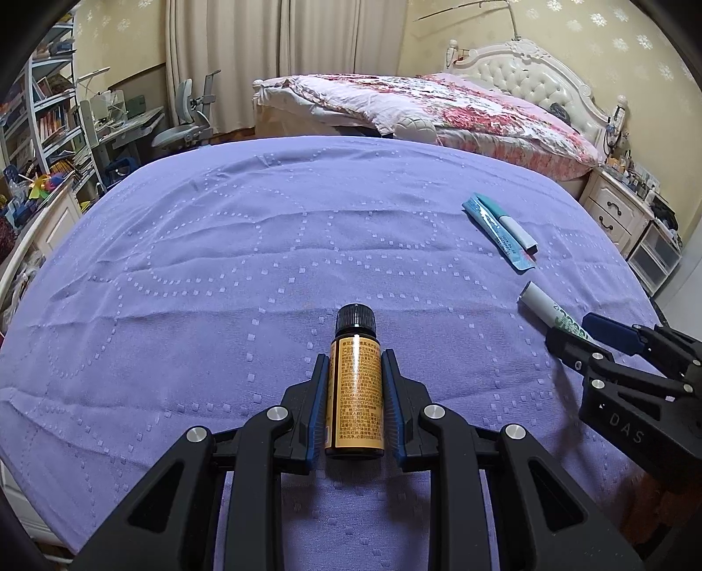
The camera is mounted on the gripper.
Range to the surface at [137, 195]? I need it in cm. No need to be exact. The surface at [137, 195] sits about 25 centimetres away.
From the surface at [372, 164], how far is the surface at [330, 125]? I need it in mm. ~576 millimetres
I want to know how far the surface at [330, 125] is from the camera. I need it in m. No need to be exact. Around 0.71 metres.
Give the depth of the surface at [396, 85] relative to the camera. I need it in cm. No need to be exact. Roughly 102 centimetres.
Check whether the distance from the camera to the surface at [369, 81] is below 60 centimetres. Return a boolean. false
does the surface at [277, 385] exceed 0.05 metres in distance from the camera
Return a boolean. true
